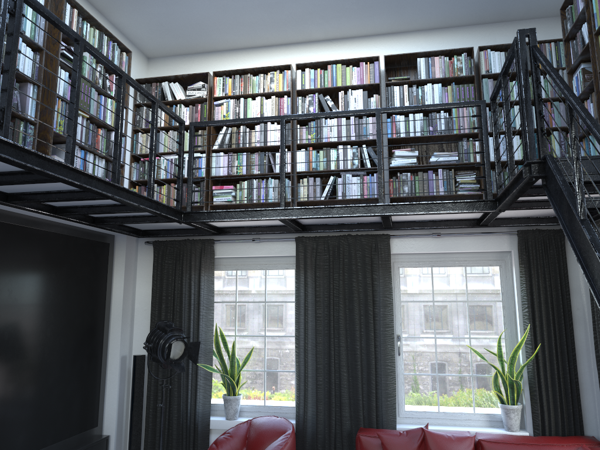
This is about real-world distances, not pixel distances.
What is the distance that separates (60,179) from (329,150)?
276 cm

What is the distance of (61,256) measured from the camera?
179 inches

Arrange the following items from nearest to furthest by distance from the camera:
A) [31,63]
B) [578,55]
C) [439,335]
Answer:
1. [31,63]
2. [578,55]
3. [439,335]

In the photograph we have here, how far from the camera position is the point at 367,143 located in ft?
16.9

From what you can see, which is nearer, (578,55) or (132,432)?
(578,55)

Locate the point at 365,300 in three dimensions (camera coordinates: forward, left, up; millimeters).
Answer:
(4936, -627, -914)

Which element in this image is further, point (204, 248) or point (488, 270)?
point (204, 248)

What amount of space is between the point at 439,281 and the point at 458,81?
197cm

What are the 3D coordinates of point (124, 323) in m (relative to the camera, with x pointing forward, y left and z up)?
(5.30, 1.79, -1.22)

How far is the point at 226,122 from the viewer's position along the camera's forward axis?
4667mm

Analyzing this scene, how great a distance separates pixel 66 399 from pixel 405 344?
3122 millimetres

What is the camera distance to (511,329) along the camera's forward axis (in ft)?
15.9

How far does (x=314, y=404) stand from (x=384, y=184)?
7.24ft

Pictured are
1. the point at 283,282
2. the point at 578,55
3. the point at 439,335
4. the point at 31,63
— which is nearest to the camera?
the point at 31,63

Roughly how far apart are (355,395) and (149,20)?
13.7ft

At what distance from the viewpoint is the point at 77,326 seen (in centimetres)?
473

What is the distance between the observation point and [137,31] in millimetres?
5448

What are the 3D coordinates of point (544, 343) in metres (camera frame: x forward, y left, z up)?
(4.55, -2.14, -1.22)

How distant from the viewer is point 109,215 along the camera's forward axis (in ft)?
15.3

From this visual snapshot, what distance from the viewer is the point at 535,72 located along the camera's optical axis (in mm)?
3076

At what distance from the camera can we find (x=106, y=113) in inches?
183

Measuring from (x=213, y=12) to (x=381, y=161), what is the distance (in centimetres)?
228

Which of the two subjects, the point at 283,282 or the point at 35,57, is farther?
the point at 283,282
